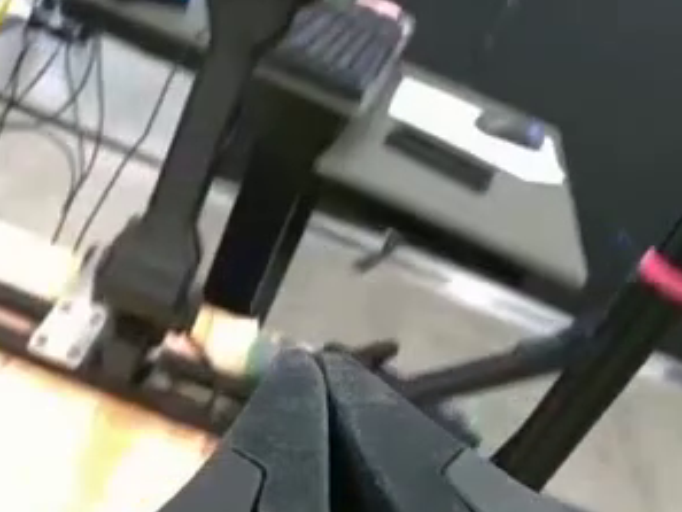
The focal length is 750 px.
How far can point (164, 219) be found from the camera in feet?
1.918

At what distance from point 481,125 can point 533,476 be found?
2.390 ft

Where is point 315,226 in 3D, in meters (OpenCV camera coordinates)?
(-0.102, -0.111, 2.784)

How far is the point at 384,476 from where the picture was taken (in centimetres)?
7.1

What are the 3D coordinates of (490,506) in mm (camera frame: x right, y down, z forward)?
(12, 21, 65)

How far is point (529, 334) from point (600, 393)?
224.0 cm

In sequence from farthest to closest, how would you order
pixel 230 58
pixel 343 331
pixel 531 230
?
pixel 343 331, pixel 531 230, pixel 230 58

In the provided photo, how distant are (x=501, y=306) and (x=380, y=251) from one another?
50.9 cm

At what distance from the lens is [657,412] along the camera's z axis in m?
2.734

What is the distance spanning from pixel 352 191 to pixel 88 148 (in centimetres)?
184.3

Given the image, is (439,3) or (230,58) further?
(439,3)

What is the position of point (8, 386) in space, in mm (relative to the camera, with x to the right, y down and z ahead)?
(-290, 114, 618)

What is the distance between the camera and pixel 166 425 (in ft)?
2.163

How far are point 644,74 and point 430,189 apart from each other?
1.707m

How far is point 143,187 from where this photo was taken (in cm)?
246.1

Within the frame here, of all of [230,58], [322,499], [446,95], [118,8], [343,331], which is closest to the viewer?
[322,499]

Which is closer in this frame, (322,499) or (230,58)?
(322,499)

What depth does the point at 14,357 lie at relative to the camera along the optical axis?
64.5cm

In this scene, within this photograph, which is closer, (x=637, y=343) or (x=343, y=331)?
(x=637, y=343)

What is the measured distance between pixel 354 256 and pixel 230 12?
222.7 centimetres

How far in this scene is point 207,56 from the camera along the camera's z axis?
1.800 ft

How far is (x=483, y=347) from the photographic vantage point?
2.575m

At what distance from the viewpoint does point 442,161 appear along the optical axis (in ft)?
3.461
